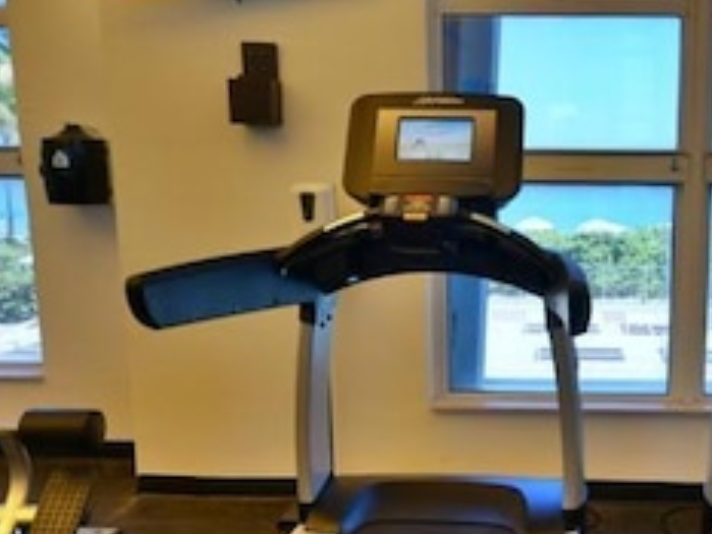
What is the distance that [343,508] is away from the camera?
9.89 feet

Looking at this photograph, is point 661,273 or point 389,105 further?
point 661,273

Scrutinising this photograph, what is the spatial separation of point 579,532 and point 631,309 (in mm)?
1153

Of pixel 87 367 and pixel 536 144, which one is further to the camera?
pixel 87 367

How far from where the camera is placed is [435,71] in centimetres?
357

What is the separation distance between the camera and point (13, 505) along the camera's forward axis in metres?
3.40

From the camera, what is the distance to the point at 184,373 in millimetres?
3918

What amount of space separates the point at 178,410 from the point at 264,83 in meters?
1.35

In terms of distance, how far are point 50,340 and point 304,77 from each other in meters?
1.77

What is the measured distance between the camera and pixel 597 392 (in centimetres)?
362

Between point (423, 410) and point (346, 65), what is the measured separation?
53.0 inches

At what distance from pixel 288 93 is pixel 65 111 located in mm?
1152

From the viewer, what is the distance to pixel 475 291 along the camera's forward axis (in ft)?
12.5

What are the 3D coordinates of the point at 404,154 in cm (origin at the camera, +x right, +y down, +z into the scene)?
(16, -33, 280)

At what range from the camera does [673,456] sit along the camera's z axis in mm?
3476

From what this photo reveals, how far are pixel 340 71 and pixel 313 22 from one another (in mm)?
200

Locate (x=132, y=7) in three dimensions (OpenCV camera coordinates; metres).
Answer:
(-0.78, -0.95, 3.77)

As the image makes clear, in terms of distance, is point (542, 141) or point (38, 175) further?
point (38, 175)

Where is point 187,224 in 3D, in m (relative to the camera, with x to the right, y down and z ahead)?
(-0.61, -0.15, 3.83)

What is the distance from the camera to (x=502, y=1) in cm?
352

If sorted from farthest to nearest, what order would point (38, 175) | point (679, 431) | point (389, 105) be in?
point (38, 175), point (679, 431), point (389, 105)

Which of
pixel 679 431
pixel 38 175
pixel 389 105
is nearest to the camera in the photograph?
pixel 389 105

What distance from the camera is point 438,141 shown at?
9.13 feet
